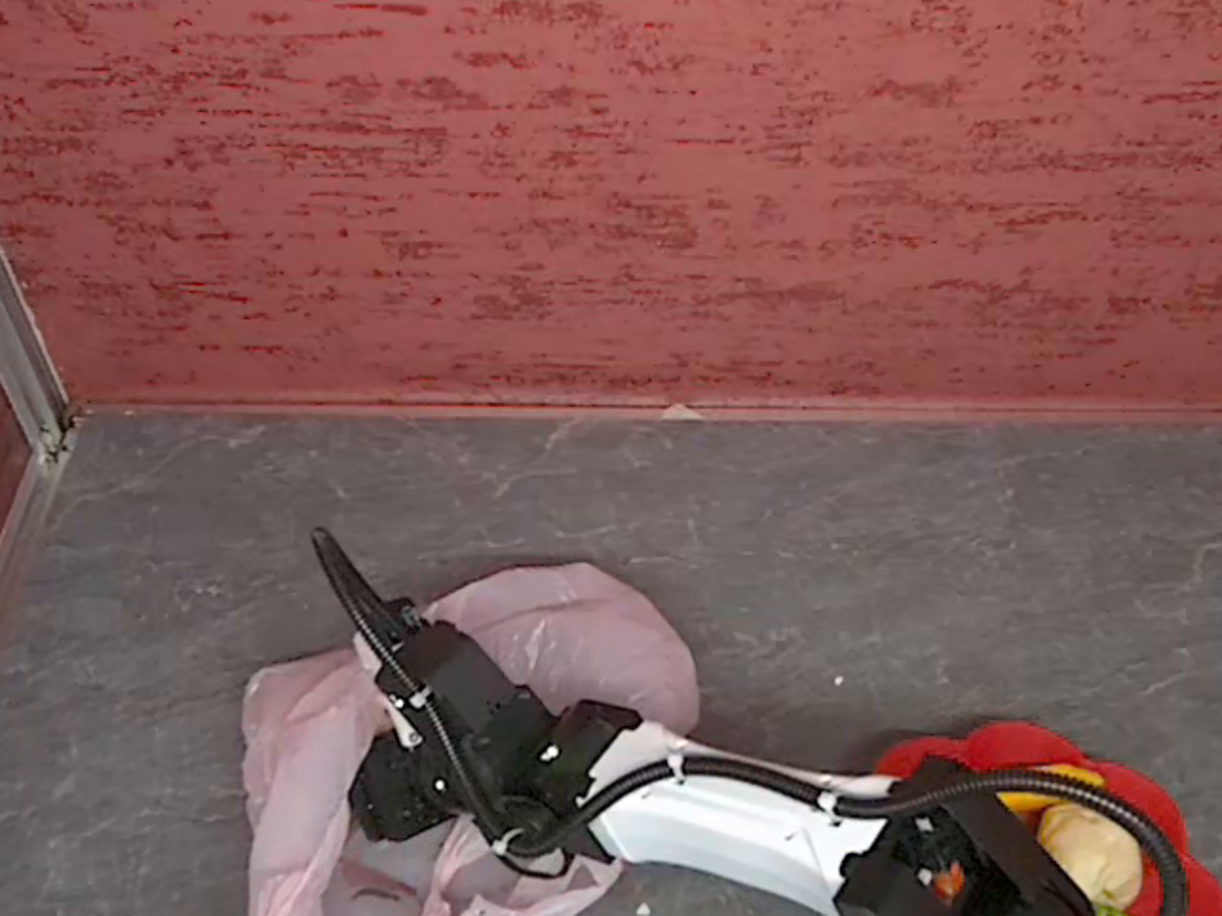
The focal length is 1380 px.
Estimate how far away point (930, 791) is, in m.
0.623
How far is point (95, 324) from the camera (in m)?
1.198
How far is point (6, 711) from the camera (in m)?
1.047
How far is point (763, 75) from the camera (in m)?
1.001
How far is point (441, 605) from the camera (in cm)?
95.0
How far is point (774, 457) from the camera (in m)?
1.219
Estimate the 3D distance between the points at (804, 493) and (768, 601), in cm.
12.2
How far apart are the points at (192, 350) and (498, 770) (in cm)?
62.2
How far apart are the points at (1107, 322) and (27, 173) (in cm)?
89.9
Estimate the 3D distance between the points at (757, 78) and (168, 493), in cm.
60.1
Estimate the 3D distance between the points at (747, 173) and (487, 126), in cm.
20.2
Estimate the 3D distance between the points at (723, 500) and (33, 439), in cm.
63.7
